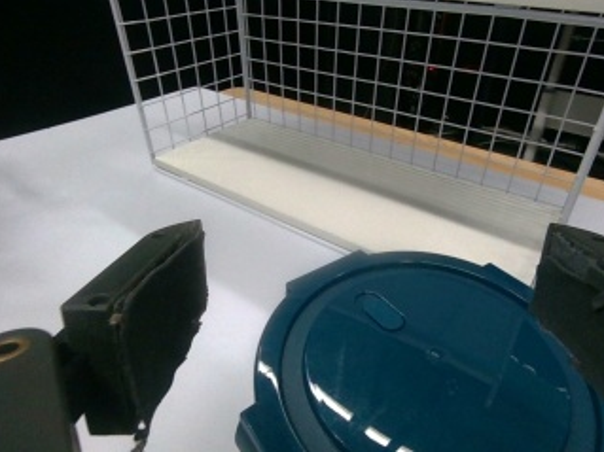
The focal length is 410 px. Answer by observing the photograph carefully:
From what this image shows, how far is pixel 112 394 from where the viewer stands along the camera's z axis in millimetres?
68

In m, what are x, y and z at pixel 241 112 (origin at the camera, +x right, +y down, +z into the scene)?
(-0.087, -0.165, 0.605)

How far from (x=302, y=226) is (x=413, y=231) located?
0.095 meters

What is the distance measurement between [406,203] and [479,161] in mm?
152

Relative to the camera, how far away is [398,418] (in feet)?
0.486

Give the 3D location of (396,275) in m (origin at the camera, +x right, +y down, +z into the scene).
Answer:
(0.050, 0.026, 0.214)

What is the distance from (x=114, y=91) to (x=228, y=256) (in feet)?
1.653

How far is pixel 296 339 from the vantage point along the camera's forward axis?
0.600 ft

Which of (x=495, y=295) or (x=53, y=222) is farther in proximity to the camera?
(x=53, y=222)

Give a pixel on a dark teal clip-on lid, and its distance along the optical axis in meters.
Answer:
[421,367], 0.166 meters

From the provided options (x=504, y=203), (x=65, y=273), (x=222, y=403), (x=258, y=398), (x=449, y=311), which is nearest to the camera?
(x=258, y=398)

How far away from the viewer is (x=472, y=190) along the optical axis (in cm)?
39.3

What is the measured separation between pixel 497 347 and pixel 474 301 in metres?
0.028

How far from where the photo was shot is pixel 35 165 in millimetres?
477

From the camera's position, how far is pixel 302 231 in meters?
0.362

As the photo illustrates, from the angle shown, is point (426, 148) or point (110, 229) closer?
point (110, 229)

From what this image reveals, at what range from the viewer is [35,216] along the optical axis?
1.284 feet

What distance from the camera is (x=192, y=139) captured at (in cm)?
52.8
